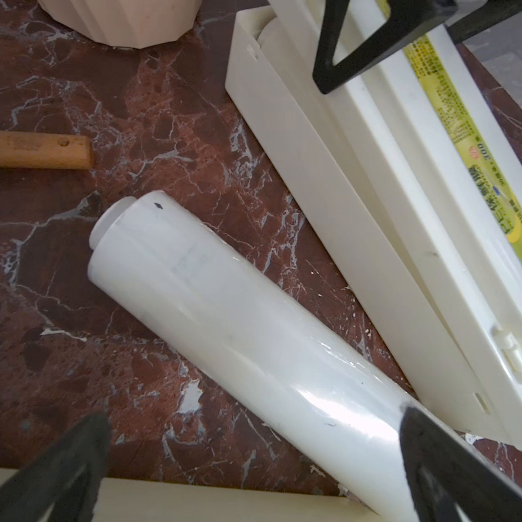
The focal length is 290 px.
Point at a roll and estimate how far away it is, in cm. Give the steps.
Pixel: (163, 265)
Opposite edges: (235, 397), (306, 310)
Size in pixels = sqrt((306 - 235)**2 + (397 - 310)**2) = 112 px
Actual size ~ 6.3 cm
Distance from the camera = focal length * actual size / size in pixels = 290 * 6.3 / 112 = 16.3 cm
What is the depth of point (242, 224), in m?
0.247
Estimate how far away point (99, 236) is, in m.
0.163
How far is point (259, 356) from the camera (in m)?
0.161
